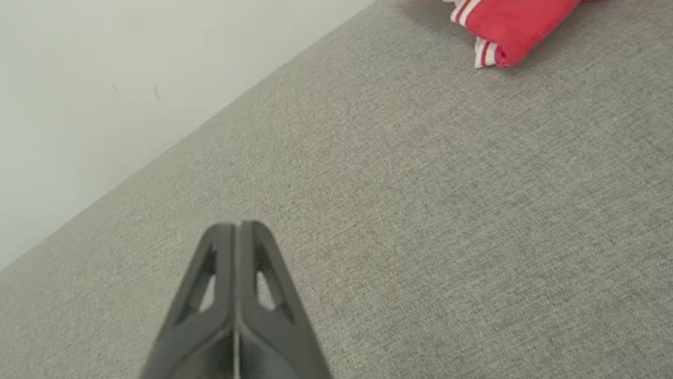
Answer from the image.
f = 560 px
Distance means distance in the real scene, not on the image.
* **straight-line distance the spot at pixel (x=168, y=367) to the spot at pixel (x=368, y=129):** 245 millimetres
* **straight-line distance the spot at pixel (x=476, y=11) to the spot at pixel (x=296, y=33):** 369 millimetres
* **straight-line distance the spot at pixel (x=536, y=179) to the spot at pixel (x=74, y=90):** 541 millimetres
